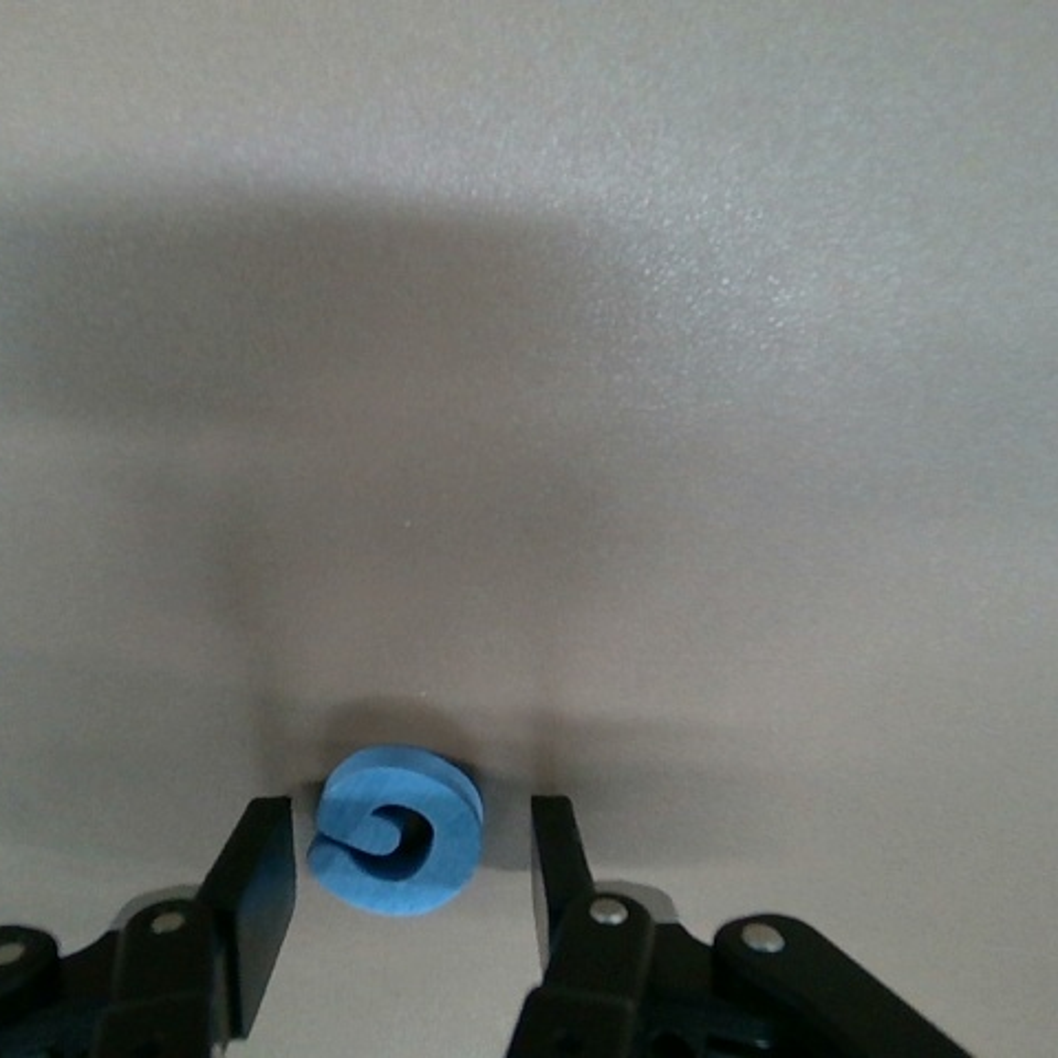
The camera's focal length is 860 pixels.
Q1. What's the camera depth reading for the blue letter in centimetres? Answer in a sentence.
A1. In camera coordinates, the blue letter has a depth of 15.3 centimeters.

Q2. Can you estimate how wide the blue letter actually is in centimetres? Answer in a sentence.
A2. The blue letter is approximately 3.0 centimeters in width.

